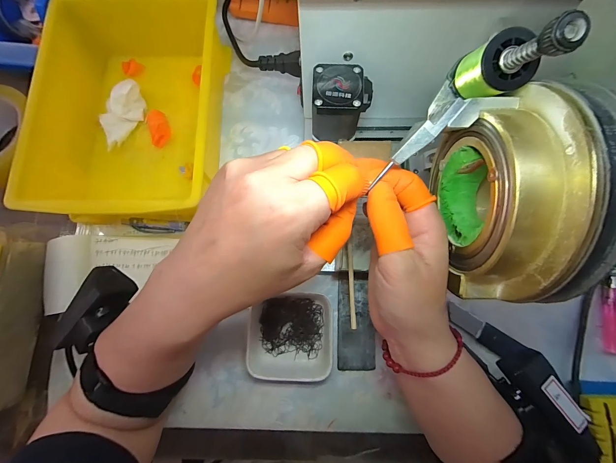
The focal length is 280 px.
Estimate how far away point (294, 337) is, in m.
0.265
